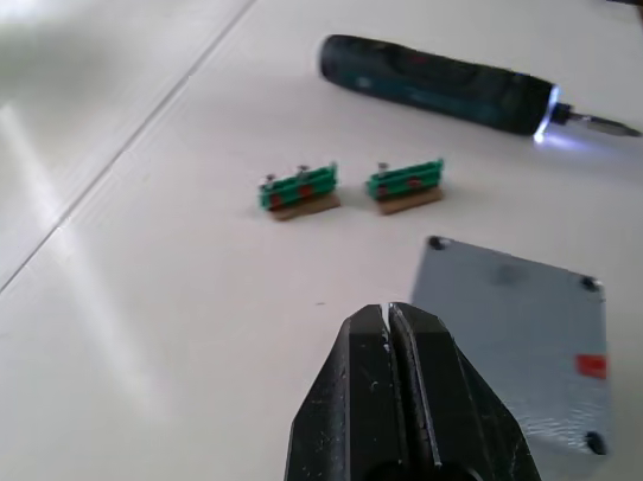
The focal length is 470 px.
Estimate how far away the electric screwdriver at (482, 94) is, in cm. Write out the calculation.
Real span ≈ 24.5 cm
Opposite edges: (320, 51), (639, 136)
Apparent span = √((639 - 320)² + (136 - 51)²) = 330 px
Depth = focal length × real span / apparent span = 470 × 24.5 / 330 = 34.9 cm
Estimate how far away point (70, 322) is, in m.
0.23
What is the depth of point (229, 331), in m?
0.23
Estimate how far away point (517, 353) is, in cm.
16.6
